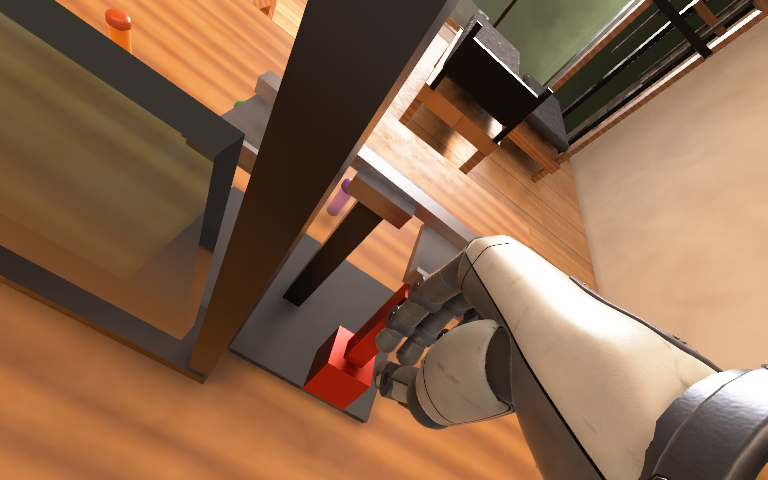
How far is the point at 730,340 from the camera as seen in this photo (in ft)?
6.063

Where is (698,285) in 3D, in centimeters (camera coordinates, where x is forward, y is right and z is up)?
(215.5, 219.9, -31.8)

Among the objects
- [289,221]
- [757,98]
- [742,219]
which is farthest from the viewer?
[757,98]

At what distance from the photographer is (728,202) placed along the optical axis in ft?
7.569

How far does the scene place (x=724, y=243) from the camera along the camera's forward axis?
85.51 inches

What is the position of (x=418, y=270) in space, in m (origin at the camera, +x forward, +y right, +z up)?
(0.232, 0.026, -0.023)

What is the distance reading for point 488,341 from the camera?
0.092 metres

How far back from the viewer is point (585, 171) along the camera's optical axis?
12.980ft

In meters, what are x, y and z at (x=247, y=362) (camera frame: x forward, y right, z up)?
(0.341, -0.151, -0.135)

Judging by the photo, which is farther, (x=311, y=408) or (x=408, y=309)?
(x=311, y=408)

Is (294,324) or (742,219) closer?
(294,324)

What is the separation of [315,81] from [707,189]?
11.832 feet

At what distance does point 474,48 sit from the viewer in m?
1.780

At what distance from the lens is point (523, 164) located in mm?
3374

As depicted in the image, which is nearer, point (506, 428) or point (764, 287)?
point (506, 428)

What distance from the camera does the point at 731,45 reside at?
3157 millimetres

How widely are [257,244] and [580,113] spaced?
551.4 centimetres

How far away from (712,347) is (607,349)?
2.769 metres

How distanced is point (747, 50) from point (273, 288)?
15.835 feet

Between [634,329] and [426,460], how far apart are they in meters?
0.412

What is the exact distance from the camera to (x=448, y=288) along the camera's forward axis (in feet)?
0.502

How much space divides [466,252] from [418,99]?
2.197 meters

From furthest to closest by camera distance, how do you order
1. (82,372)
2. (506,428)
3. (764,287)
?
(764,287) → (506,428) → (82,372)
